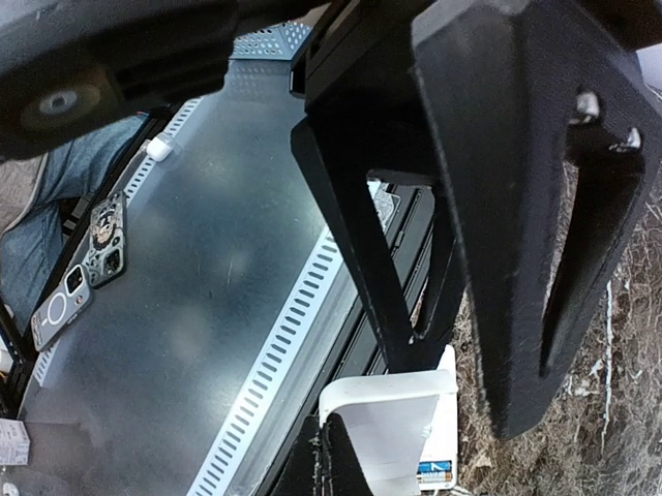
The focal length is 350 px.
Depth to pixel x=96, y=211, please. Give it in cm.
52.0 centimeters

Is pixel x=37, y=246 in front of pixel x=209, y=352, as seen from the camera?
No

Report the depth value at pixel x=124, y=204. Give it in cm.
51.2 centimeters

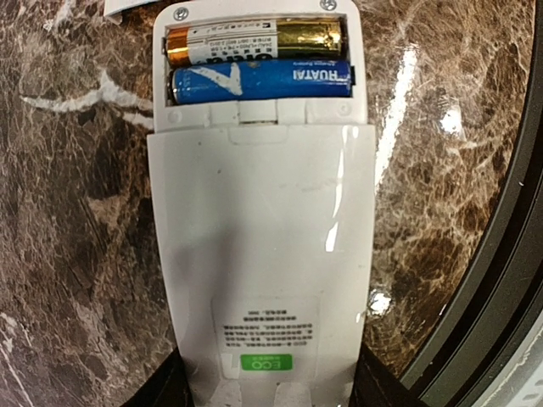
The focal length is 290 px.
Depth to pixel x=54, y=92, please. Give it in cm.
8.2 centimeters

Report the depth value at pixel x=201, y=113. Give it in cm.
6.3 centimeters

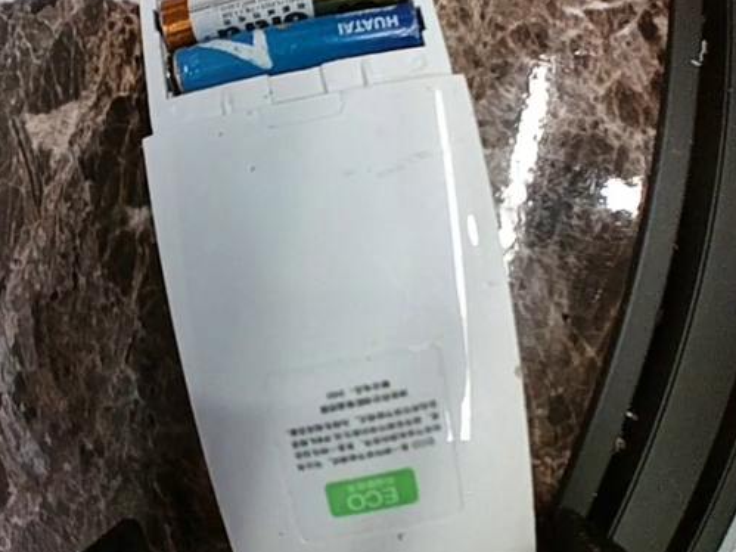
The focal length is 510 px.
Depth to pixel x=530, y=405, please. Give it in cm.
9.6 centimeters

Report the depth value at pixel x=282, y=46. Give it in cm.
7.5 centimeters

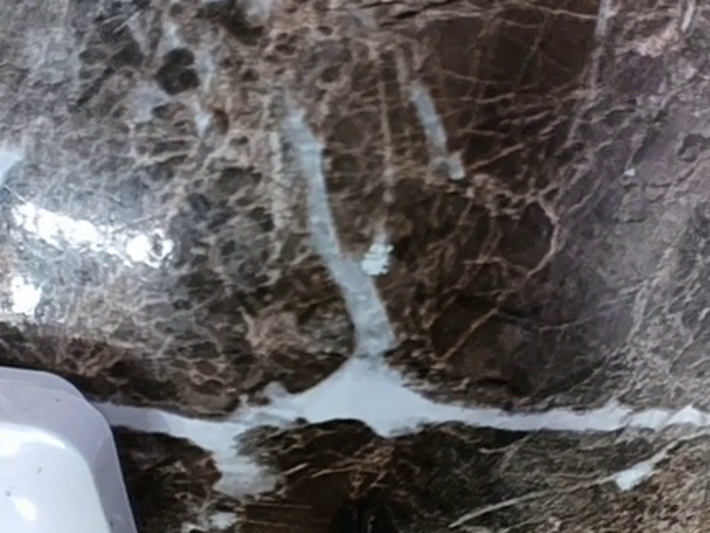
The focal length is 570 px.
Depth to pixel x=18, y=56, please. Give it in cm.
6.4 centimeters

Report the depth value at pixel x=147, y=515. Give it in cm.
9.4 centimeters

